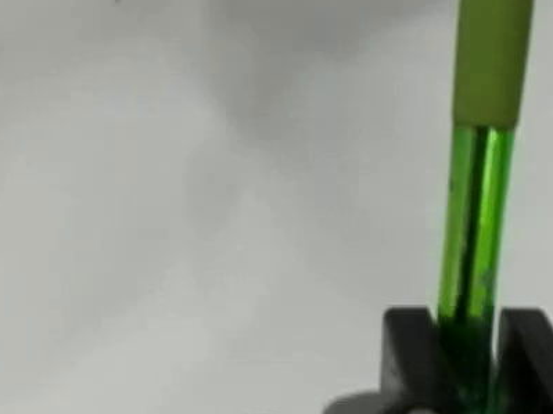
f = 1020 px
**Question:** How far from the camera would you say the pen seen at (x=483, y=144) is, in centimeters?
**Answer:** 15.6cm or so.

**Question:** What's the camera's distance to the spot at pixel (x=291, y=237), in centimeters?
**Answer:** 31.3cm, roughly.

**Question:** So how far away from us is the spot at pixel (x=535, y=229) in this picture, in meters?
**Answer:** 0.311m, roughly.

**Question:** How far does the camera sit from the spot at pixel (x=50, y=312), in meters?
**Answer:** The depth is 0.325m.

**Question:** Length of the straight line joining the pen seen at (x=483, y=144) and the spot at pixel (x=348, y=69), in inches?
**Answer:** ~5.6in

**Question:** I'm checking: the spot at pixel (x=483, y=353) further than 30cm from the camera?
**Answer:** No

